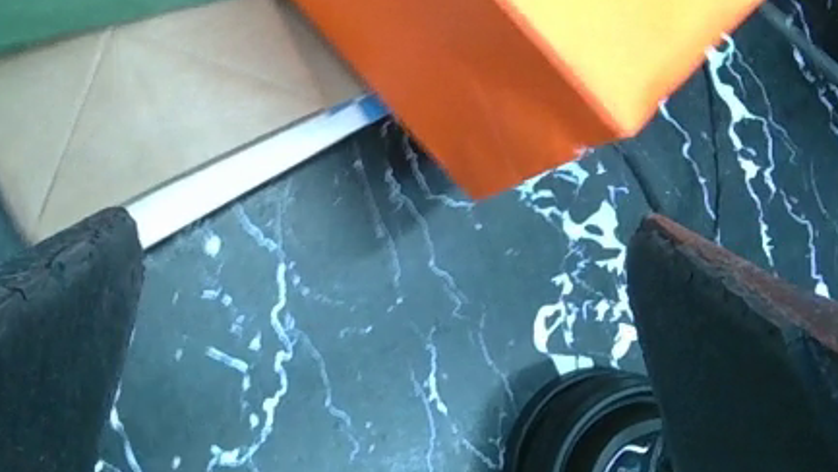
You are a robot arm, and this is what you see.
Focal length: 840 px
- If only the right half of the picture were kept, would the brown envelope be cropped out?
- yes
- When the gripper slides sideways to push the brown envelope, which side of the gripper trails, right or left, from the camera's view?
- right
